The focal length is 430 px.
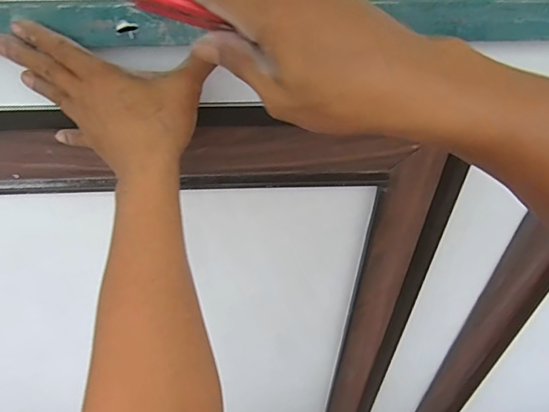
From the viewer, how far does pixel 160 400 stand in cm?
23.8

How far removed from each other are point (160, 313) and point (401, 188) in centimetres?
36.1

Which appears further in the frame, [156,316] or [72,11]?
[72,11]

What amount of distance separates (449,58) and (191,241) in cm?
36.3

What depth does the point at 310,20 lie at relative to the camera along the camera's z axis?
0.711 ft

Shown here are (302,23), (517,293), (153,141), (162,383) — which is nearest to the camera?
(302,23)

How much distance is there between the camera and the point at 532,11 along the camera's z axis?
37.0 centimetres

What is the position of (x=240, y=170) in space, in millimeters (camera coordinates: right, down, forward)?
(-39, -41, 495)

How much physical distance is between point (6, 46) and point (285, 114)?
25.8 centimetres

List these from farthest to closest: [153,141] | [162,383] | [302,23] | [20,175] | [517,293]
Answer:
[517,293]
[20,175]
[153,141]
[162,383]
[302,23]

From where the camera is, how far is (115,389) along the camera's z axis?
0.237 metres

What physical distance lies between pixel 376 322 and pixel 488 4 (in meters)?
0.498

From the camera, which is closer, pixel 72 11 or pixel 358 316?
pixel 72 11

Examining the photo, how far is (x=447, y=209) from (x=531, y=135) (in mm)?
327

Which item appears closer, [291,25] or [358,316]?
[291,25]

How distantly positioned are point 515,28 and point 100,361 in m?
0.416

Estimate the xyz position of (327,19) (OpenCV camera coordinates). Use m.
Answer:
(0.027, -0.094, 0.219)

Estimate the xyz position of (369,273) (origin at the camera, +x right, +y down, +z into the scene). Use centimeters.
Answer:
(14.0, 10.1, 63.4)

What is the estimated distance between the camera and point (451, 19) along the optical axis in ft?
1.215

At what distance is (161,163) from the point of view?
318mm

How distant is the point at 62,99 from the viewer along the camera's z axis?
368 millimetres

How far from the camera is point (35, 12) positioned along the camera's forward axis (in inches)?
13.46

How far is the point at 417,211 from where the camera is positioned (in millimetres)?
560
